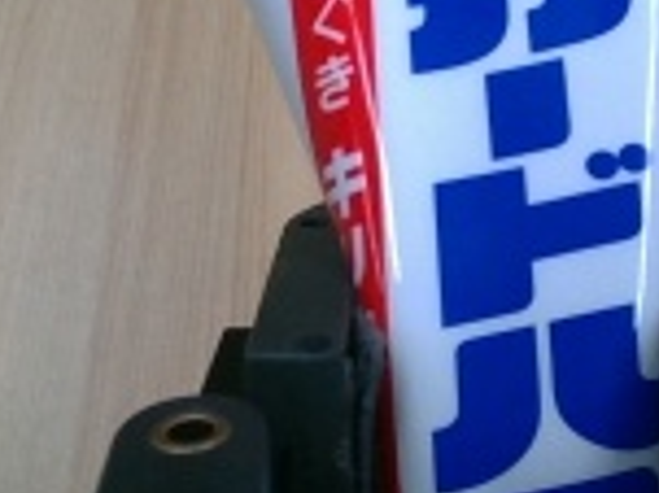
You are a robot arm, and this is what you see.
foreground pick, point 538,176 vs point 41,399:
point 538,176
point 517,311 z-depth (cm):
7.9
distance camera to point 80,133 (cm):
21.4
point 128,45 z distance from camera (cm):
22.6
